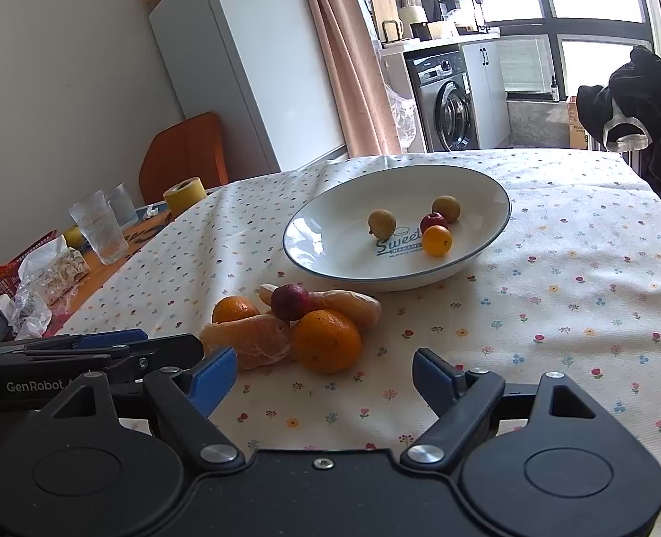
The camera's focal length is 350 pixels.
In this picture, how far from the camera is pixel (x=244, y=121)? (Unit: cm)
108.3 centimeters
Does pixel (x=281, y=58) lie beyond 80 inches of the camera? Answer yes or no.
No
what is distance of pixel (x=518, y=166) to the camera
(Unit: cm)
40.5 centimeters
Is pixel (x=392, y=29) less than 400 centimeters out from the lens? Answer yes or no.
Yes
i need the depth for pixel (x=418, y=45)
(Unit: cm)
143.9 centimeters
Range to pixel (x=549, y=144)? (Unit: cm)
225.0 centimeters
